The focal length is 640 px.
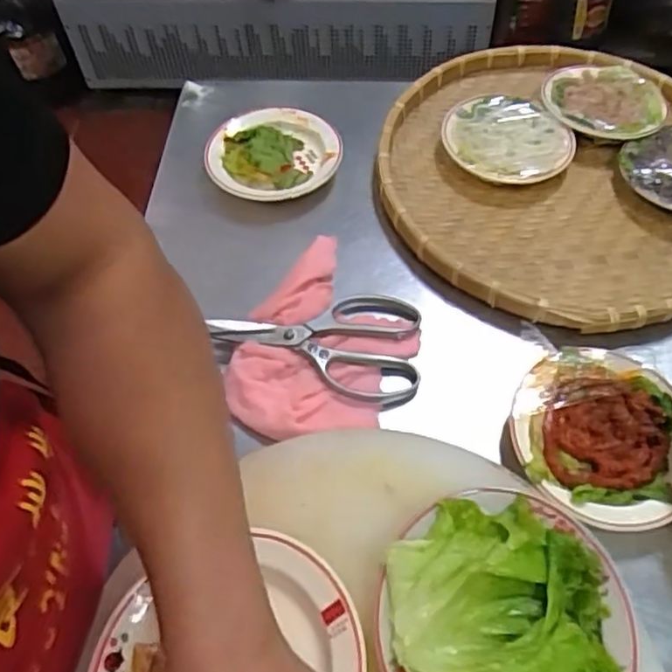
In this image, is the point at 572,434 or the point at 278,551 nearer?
the point at 278,551

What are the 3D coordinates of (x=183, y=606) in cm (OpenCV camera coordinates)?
(-6.9, 12.2, 32.6)

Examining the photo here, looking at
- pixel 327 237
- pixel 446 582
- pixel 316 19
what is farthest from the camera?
pixel 316 19

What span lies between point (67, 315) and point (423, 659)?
0.271 m

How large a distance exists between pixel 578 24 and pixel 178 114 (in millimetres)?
965

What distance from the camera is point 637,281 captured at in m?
0.606

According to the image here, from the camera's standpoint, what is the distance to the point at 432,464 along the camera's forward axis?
47.9 cm

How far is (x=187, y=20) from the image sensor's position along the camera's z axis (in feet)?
3.993

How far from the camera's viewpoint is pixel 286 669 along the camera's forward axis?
33.6cm

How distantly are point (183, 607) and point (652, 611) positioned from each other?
34.0 centimetres

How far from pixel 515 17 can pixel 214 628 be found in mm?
1314

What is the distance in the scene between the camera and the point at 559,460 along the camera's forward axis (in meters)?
0.511

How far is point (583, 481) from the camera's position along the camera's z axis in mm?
500

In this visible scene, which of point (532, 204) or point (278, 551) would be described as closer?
point (278, 551)

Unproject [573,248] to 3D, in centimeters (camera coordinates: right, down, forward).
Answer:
(24.3, -9.0, 63.2)

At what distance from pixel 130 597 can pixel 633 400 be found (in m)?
0.395

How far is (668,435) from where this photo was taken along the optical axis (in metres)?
0.515

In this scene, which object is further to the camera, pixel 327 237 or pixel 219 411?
pixel 327 237

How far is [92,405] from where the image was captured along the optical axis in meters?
0.332

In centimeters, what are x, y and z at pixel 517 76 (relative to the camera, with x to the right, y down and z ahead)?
(22.2, -31.7, 73.2)

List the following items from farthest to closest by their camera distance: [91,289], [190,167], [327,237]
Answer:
[190,167], [327,237], [91,289]

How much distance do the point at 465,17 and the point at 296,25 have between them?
0.347 m

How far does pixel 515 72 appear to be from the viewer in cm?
73.4
